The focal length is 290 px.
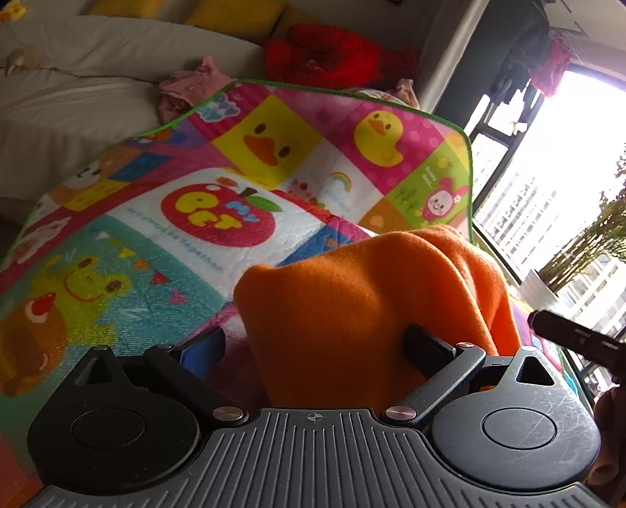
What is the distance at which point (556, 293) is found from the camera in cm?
141.4

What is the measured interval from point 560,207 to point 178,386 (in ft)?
9.43

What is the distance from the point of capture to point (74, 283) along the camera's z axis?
6.66 inches

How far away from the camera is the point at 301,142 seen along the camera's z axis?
0.63 m

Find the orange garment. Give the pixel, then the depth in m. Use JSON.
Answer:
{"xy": [352, 309], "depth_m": 0.138}

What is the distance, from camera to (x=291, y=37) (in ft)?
2.99

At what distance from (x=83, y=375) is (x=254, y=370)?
0.13 m

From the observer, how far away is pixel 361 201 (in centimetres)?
64.3

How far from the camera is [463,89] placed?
3.155 ft

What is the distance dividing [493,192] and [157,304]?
10.360ft

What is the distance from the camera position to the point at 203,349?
0.364 feet

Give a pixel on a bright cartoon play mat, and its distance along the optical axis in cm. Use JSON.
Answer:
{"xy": [164, 250], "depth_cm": 23.1}

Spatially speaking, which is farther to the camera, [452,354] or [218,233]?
[218,233]

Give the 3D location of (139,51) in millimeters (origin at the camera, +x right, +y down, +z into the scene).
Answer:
(-709, -847, 809)

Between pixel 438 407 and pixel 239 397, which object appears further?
pixel 239 397

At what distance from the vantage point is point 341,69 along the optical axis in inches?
33.59

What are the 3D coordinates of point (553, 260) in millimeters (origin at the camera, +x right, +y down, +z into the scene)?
(1600, 15, 1465)

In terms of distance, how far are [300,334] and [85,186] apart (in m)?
0.49

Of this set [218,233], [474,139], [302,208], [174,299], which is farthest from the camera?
[474,139]
